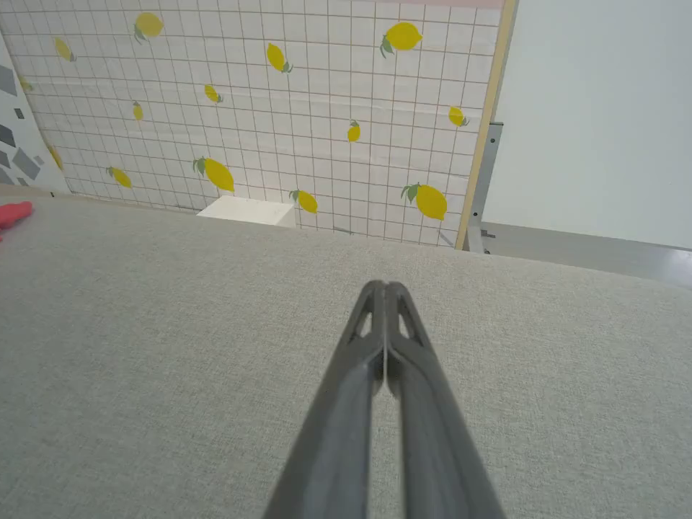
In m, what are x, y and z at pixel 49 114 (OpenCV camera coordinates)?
(-0.847, -0.416, 1.047)

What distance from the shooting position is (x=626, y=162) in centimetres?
86.8

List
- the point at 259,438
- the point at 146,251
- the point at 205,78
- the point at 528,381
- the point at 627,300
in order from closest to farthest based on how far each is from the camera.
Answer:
the point at 259,438 → the point at 528,381 → the point at 627,300 → the point at 146,251 → the point at 205,78

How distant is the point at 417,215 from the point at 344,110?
0.310m

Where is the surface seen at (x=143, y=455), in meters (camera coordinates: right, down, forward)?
(-0.121, 0.118, 0.219)

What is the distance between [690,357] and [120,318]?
0.492m

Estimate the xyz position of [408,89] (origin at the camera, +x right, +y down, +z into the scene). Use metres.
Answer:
(0.137, -0.368, 0.760)

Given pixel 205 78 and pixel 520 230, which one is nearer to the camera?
pixel 205 78

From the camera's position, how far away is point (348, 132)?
2.776 feet

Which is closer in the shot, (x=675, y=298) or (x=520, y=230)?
(x=675, y=298)

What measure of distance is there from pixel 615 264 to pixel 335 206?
0.819 m

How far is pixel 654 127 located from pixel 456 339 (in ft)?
3.069

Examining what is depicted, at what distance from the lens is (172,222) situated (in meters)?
0.472

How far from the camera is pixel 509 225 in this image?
1063mm

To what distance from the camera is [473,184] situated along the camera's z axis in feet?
2.727

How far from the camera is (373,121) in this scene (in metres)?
0.816

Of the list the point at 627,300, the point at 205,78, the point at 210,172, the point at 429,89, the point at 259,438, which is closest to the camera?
the point at 259,438

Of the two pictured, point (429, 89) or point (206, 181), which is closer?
point (429, 89)

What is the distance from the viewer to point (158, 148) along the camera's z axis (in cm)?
101.6

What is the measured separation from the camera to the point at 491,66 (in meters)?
0.693

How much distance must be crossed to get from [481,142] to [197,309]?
700mm

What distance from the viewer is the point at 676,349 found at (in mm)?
289

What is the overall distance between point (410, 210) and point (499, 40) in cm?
41.0
